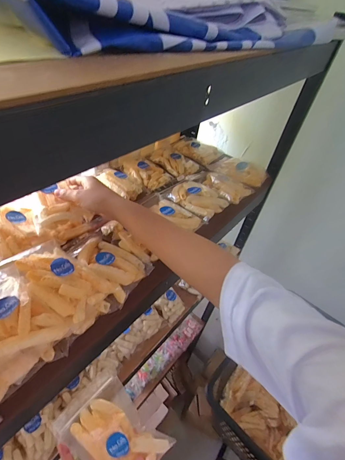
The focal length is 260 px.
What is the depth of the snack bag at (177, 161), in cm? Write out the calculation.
Edges: (155, 150), (192, 174)
Actual size: about 11.5 cm
Size in pixels = sqrt((192 - 155)^2 + (174 - 150)^2) = 44 px
Distance = focal length * actual size / size in pixels = 260 * 11.5 / 44 = 68.0 cm
